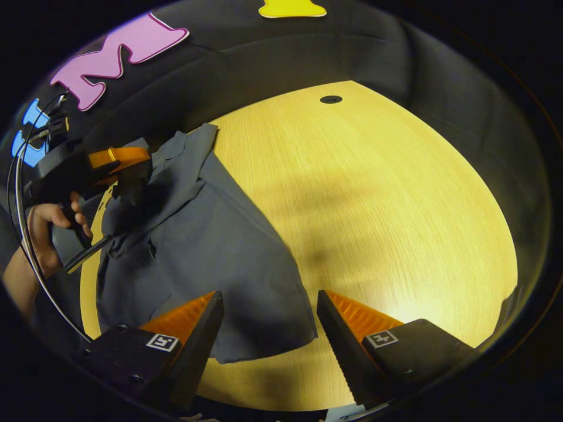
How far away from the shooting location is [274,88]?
42.9cm

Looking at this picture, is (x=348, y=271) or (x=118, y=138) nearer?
(x=348, y=271)

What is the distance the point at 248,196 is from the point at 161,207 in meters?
0.198

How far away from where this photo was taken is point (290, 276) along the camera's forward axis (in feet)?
0.640

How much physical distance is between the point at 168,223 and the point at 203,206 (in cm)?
8.8

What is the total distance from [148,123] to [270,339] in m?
0.635

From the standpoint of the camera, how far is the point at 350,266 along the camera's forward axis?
0.184 m

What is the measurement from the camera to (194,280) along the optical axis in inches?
8.76

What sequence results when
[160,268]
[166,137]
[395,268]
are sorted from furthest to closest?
[166,137]
[160,268]
[395,268]

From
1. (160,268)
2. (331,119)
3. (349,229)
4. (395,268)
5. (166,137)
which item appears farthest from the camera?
(166,137)

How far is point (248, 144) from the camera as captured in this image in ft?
1.185

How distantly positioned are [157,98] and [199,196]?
1.147ft

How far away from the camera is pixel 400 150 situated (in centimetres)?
24.0

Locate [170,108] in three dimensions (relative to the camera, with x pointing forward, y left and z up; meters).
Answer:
(0.380, 0.296, 0.328)

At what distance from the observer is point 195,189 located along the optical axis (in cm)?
32.0

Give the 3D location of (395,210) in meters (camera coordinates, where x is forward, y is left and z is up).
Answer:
(0.199, -0.139, 0.002)

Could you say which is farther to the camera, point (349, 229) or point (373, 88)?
point (373, 88)

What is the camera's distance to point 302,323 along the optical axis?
161 mm

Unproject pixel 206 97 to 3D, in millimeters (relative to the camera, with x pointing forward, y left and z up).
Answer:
(393, 195, 354)

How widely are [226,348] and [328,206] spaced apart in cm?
23.8

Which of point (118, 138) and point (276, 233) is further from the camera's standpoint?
point (118, 138)

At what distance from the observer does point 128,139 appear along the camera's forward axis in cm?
40.6

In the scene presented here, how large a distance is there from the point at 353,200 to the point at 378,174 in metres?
0.061
